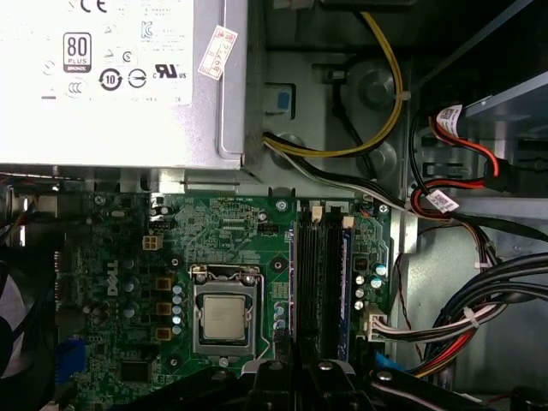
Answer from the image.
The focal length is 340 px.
<question>If you measured straight from the power supply at (112, 77) to the processor at (223, 319) with a ruler, what would you get?</question>
<answer>18.4 centimetres</answer>
<question>Quick one: depth of the power supply at (112, 77)?</question>
<answer>10.1 centimetres</answer>
<question>What's the as-the-crow-flies distance from the spot at pixel (451, 91) to the spot at pixel (99, 389)?</question>
<answer>32.0 centimetres</answer>
<question>i need the depth for the processor at (223, 319)</question>
<answer>24.2 centimetres</answer>
<question>How far from the camera would you say the spot at pixel (99, 389) is?</question>
<answer>25.1 centimetres</answer>
<question>I'd like the distance from the camera to the spot at pixel (451, 91).</question>
<answer>20.6 centimetres</answer>
<question>From where this photo was taken, how far away is the spot at pixel (384, 300)?</question>
<answer>24.2 centimetres</answer>
<question>What is the depth value of the spot at pixel (185, 287)?</question>
<answer>24.6 centimetres</answer>
